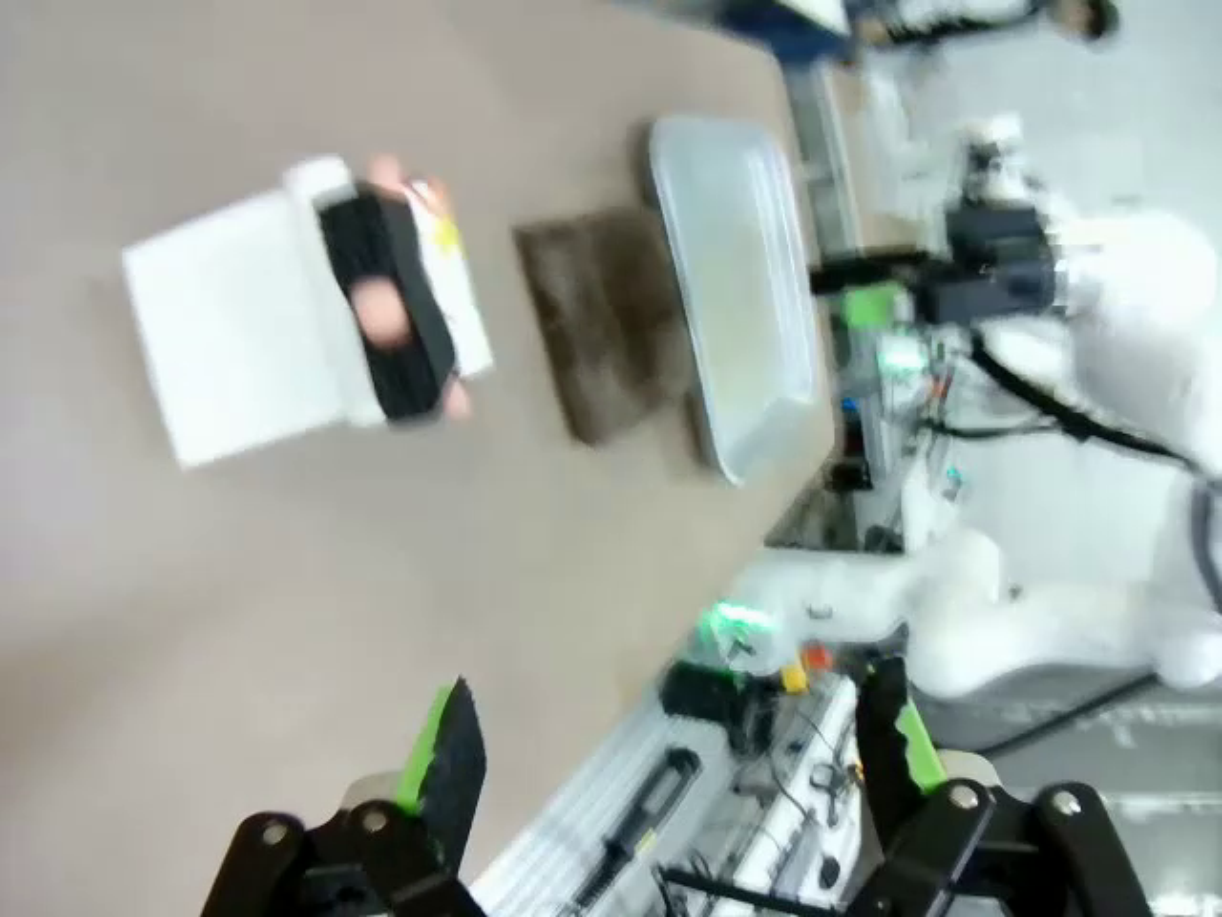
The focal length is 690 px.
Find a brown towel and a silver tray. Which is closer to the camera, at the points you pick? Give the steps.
Brown towel: pixel (600, 272), depth ≈ 51.1 cm
Silver tray: pixel (722, 182), depth ≈ 70.7 cm
Depths: 51.1 < 70.7
Closer: brown towel
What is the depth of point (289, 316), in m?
0.26
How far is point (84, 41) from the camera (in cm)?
20.7
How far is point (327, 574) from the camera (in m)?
0.34
